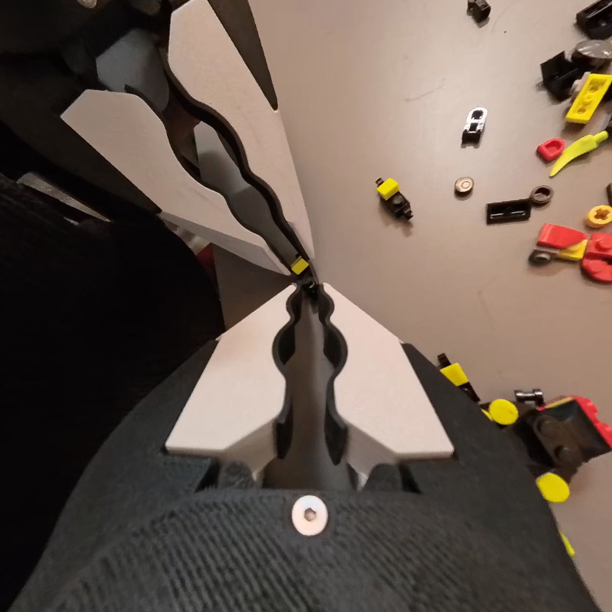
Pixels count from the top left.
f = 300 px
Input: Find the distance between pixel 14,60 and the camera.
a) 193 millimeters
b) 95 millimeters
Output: b) 95 millimeters
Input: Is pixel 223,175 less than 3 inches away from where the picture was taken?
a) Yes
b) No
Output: b) No
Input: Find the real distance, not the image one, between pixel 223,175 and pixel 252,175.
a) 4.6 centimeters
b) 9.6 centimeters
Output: b) 9.6 centimeters
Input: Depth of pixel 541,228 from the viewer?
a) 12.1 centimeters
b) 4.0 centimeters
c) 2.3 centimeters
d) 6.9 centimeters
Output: a) 12.1 centimeters
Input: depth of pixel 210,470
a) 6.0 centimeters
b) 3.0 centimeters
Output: a) 6.0 centimeters
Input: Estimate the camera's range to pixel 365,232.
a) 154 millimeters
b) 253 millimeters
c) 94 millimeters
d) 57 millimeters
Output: a) 154 millimeters
